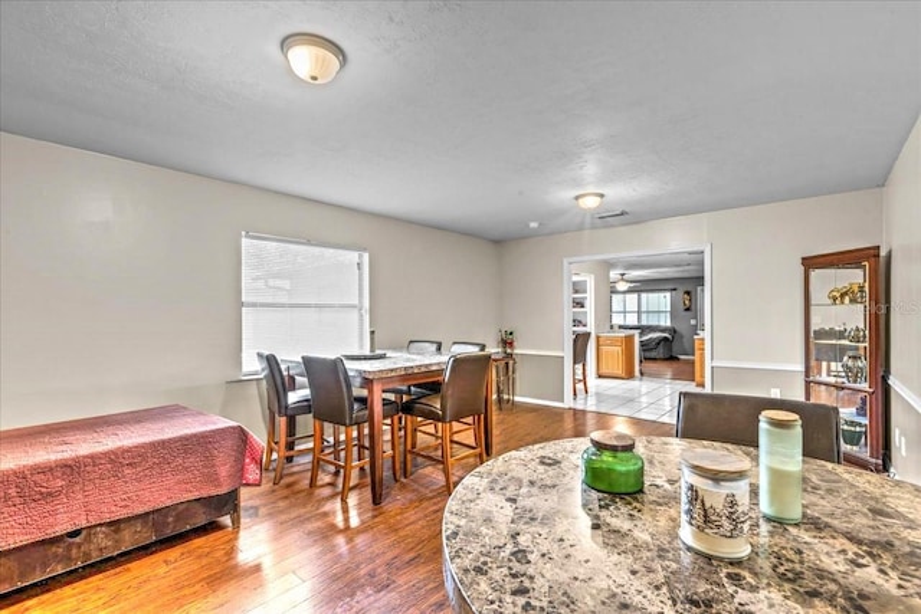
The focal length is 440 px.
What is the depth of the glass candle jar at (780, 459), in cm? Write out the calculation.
Opposite edges: (780, 410), (780, 522)
Real size ~ 23.3 cm
Size in pixels = 522 - 410 = 112 px
Distance = focal length * real size / size in pixels = 440 * 23.3 / 112 = 91.5 cm
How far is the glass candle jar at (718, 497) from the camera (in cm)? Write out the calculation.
Opposite edges: (714, 448), (714, 557)
Real size ~ 19.4 cm
Size in pixels = 557 - 448 = 109 px
Distance = focal length * real size / size in pixels = 440 * 19.4 / 109 = 78.3 cm
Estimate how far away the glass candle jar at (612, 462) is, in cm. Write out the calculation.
Opposite edges: (612, 430), (612, 494)
Real size ~ 15.7 cm
Size in pixels = 494 - 430 = 64 px
Distance = focal length * real size / size in pixels = 440 * 15.7 / 64 = 107.9 cm
